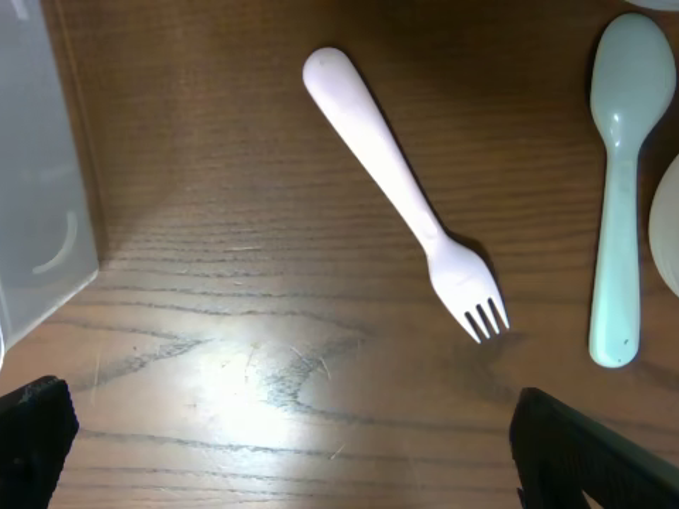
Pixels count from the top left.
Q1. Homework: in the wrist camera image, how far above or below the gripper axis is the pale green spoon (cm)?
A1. up by 6.0 centimeters

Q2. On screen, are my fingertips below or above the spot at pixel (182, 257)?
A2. below

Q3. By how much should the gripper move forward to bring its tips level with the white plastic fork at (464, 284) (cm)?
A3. roughly 11.9 centimeters

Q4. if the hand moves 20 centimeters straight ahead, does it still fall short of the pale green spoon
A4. no

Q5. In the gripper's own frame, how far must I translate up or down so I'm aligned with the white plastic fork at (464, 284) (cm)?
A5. down by 3.2 centimeters

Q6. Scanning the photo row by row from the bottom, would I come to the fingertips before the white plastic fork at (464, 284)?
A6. yes

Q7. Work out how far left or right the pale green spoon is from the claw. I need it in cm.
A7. right by 14.5 centimeters

